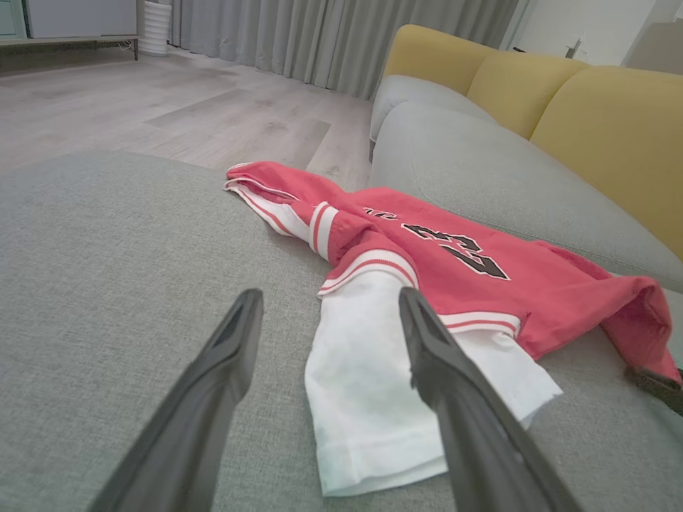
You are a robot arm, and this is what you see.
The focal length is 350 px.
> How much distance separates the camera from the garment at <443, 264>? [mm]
245
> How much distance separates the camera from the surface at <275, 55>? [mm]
3307
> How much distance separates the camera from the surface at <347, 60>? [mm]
3292
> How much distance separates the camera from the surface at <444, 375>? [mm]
77
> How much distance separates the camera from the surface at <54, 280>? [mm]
187
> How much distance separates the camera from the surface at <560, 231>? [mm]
585
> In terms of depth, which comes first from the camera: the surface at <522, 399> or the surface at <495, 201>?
surface at <522, 399>
